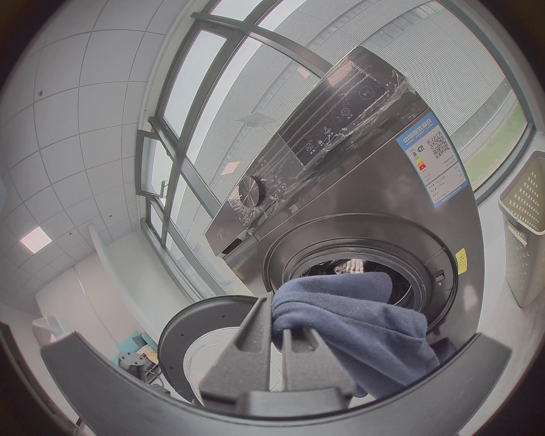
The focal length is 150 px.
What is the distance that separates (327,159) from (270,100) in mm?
1049

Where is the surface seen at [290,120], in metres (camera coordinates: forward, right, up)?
(0.196, 0.026, 0.145)

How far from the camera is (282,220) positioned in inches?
10.76

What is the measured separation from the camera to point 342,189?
198 mm

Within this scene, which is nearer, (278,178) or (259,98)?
(278,178)

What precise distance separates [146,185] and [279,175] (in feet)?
10.503

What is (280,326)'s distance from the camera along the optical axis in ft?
0.211

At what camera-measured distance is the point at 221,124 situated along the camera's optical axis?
1.151 m

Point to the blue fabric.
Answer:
[351,324]

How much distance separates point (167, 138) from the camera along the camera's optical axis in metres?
1.487

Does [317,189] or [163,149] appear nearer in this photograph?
[317,189]

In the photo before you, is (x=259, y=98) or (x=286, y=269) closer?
(x=286, y=269)

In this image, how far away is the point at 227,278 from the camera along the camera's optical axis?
88.22 inches

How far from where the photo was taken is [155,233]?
10.457 feet

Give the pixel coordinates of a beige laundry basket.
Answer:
(525, 228)

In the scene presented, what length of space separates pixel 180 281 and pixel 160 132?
3129mm

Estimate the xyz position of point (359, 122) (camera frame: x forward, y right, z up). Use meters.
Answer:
(0.144, 0.105, 0.115)

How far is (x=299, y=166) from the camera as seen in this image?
0.209m

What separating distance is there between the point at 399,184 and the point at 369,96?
0.118 m
